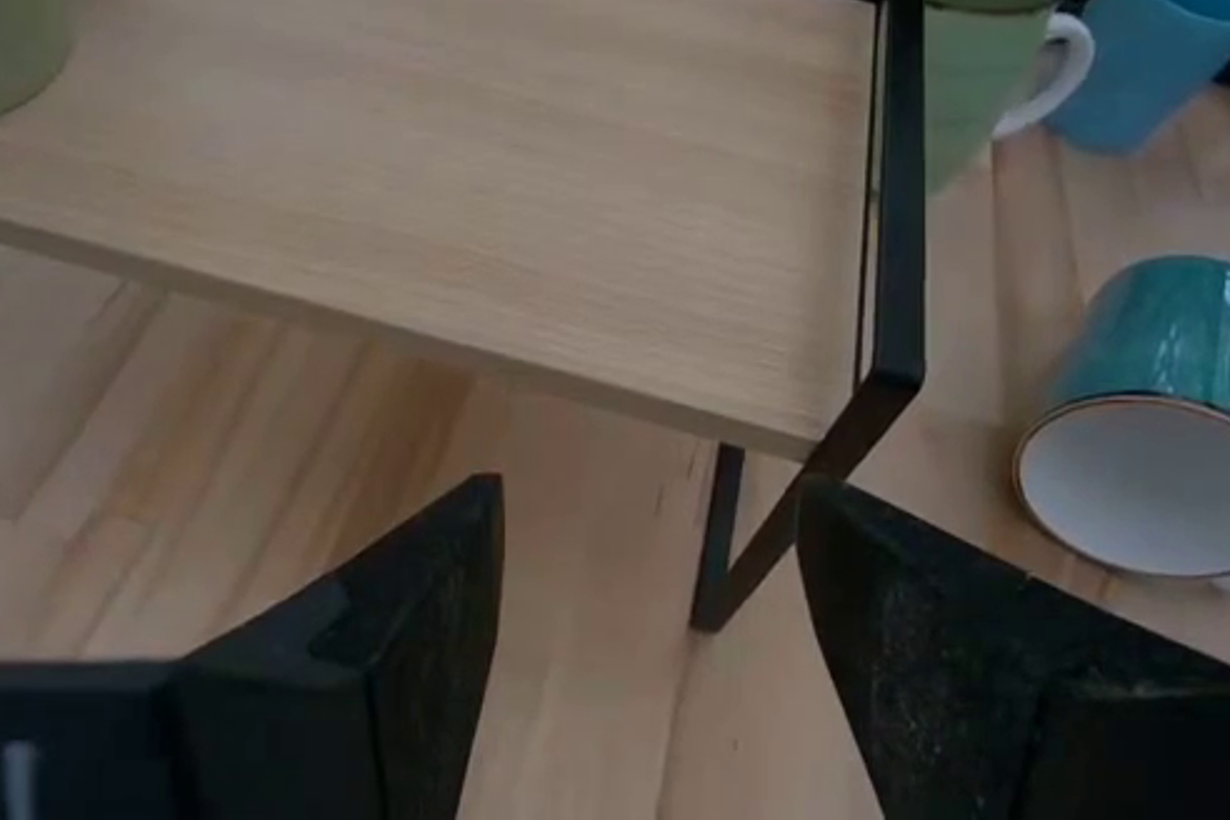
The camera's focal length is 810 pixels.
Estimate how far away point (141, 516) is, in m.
0.310
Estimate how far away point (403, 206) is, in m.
0.219
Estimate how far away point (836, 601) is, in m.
0.093
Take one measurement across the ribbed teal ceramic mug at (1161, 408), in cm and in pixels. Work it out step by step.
Physical span ≈ 13.9 cm
Edges: (1161, 258), (1161, 573)
Span in the image = 573 - 258 = 315 px
